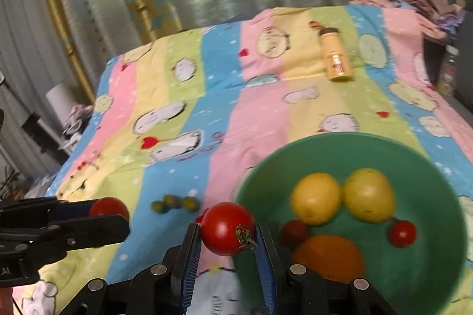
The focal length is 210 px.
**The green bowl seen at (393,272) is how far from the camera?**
About 14 centimetres

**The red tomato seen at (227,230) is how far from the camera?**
About 11 centimetres

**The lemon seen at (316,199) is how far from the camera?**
About 19 centimetres

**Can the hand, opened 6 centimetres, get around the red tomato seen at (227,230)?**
Yes

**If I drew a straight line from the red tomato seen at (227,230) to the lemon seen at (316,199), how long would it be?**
About 12 centimetres

